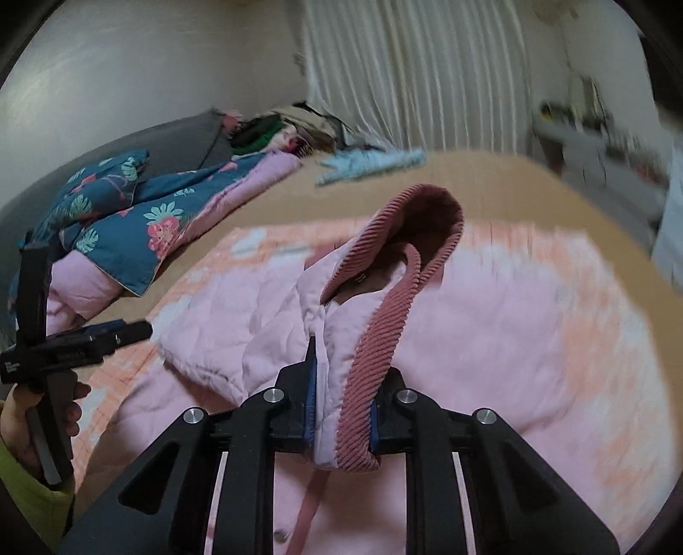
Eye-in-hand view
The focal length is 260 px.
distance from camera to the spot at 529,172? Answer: Around 86.1 centimeters.
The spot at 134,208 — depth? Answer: 67.8 centimeters, roughly.
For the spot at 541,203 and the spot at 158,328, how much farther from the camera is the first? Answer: I'd say 14.8 centimeters.
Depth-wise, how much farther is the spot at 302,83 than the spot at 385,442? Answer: Around 210.5 centimeters deeper.
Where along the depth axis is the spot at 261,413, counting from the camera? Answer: It's 6.7 centimeters away.
